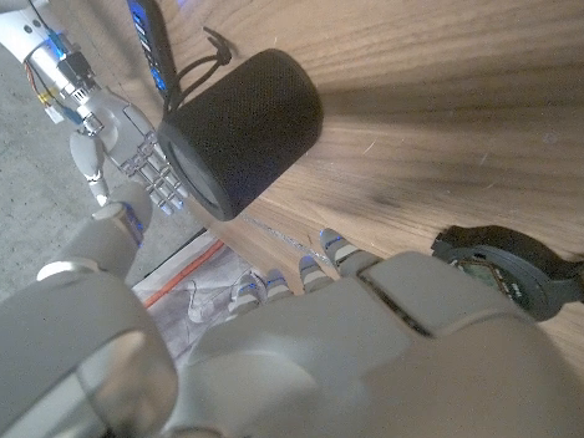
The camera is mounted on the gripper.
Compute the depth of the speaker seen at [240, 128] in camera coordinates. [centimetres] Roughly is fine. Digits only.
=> 18
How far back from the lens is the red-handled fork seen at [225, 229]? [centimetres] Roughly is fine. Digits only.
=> No red-handled fork in this image.
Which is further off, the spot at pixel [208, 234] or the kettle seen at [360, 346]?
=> Not in this picture.
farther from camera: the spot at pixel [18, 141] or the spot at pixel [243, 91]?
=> spot at pixel [18, 141]
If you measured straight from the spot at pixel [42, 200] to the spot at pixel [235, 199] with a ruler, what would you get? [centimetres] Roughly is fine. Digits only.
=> 89
